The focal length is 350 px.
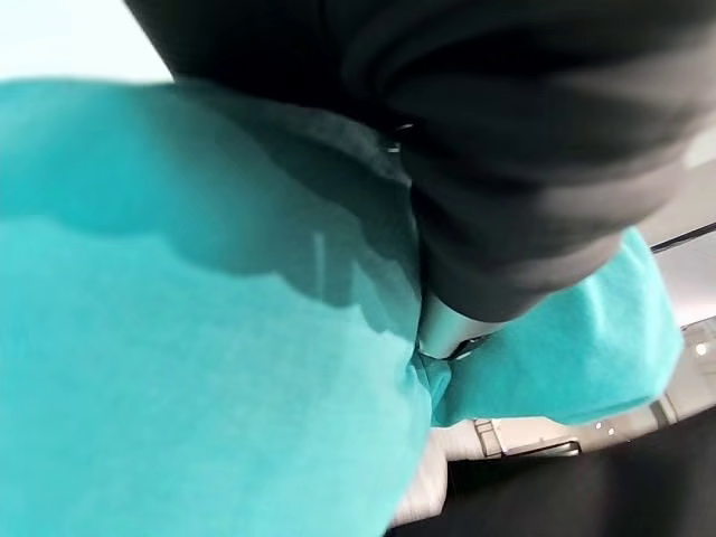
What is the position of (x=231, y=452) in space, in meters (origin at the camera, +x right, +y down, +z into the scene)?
(-0.030, 0.036, 0.078)

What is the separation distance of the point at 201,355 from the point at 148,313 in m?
0.014

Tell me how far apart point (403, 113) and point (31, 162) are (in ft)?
0.256

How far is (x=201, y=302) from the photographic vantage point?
0.078 meters

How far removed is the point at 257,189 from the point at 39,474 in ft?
0.232

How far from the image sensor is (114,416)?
7.1 cm

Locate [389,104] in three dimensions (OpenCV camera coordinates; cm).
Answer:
(0.4, -3.3, 6.4)

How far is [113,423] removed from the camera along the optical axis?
0.233ft

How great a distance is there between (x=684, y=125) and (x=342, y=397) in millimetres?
82

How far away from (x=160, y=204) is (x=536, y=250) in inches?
3.16

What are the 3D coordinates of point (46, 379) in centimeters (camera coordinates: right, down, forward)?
(-6.3, 1.8, 6.9)

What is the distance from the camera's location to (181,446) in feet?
0.245

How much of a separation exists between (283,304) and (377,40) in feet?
0.183

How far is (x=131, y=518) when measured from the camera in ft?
0.228

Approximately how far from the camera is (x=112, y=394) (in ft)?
0.235

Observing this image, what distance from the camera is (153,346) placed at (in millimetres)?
75

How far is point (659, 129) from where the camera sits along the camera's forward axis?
0.166 ft

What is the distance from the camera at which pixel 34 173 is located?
7.3 centimetres
